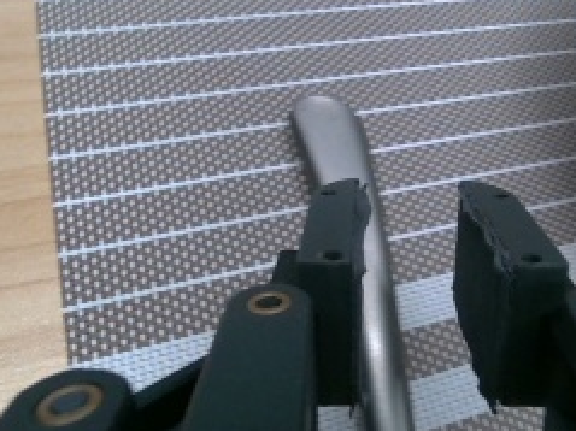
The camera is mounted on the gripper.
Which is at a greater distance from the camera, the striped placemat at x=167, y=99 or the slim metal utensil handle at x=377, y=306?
The striped placemat

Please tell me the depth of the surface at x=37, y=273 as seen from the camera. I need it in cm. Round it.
13 centimetres

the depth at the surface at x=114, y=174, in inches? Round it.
5 inches

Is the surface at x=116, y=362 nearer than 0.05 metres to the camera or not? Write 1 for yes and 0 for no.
0

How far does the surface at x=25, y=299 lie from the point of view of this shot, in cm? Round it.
12 centimetres

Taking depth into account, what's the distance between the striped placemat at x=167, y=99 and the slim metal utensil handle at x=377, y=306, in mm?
81 millimetres

